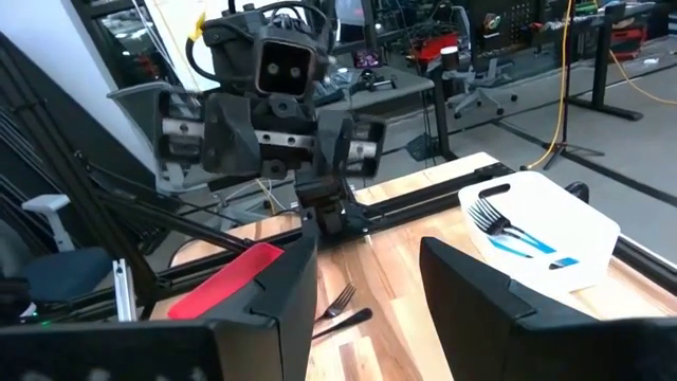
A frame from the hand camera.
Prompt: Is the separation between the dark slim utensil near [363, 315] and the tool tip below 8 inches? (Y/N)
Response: N

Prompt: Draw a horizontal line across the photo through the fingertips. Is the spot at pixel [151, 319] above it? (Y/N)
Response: N

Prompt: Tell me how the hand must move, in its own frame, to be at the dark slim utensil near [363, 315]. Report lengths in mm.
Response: right: 15 millimetres / down: 290 millimetres / forward: 304 millimetres

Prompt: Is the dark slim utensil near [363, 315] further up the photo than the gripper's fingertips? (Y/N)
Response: N

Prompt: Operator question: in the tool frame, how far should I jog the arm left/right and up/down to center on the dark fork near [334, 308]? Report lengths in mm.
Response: left: 27 millimetres / down: 296 millimetres

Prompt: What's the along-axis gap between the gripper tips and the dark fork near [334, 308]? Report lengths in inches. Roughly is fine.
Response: 13 inches

